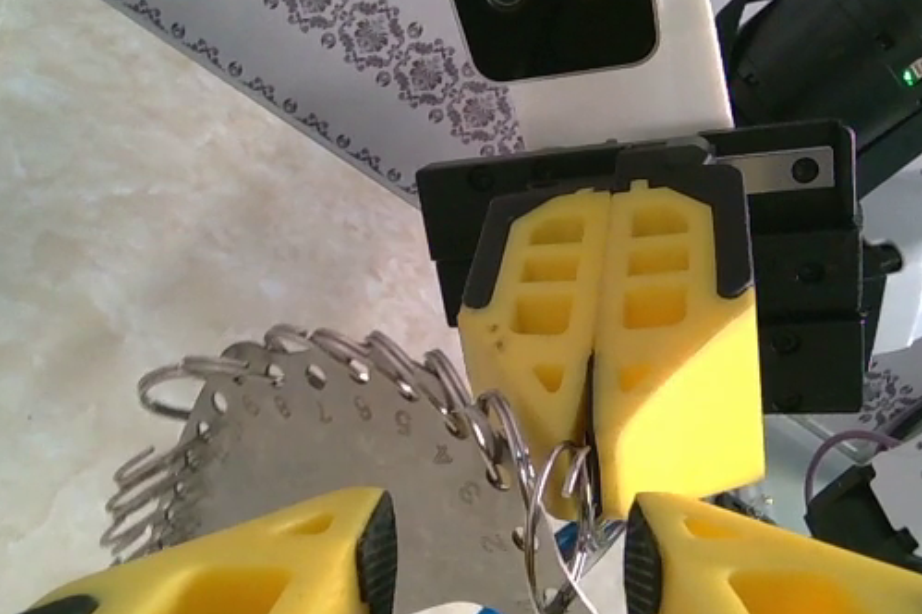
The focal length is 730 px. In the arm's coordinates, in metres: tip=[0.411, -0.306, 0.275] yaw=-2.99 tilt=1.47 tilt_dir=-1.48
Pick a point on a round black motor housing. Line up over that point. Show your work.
Round black motor housing: pixel (847, 45)
Going straight down, the gripper lands: below the image
Offset right in the image ≈ 0.074 m
Offset up in the image ≈ 0.157 m
Image right, in the arm's axes = (cos(yaw), sin(yaw)) = (cos(-2.99), sin(-2.99)) = (-0.989, -0.151)
Image up, in the arm's axes = (-sin(yaw), cos(yaw)) = (0.151, -0.989)
Move = offset right × image right + offset up × image up = 0.074 × (-0.989, -0.151) + 0.157 × (0.151, -0.989) = (-0.049, -0.166) m
New position = tip + move = (0.411, -0.306) + (-0.049, -0.166) = (0.362, -0.472) m
Length of the move = √((-0.049)² + (-0.166)²) = 0.173 m
Lined up before the move (within 0.02 m)? 0.173 ≥ 0.02, so no
